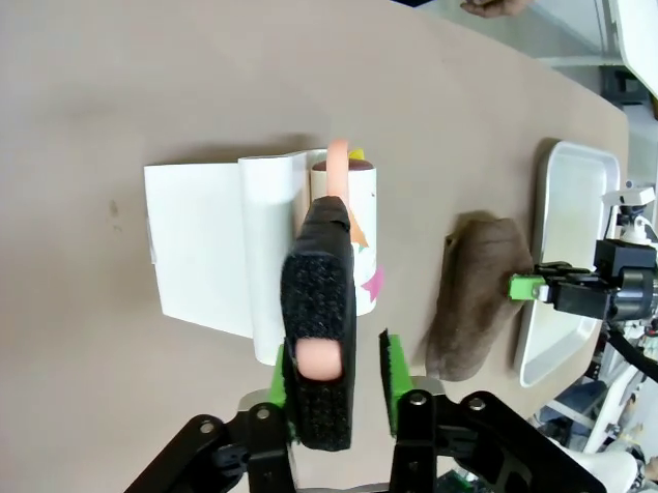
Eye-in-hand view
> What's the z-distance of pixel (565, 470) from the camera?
Close to 0.066 metres.
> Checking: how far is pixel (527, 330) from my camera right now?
It's 0.461 metres away.
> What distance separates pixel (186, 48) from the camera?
It's about 0.213 metres away.
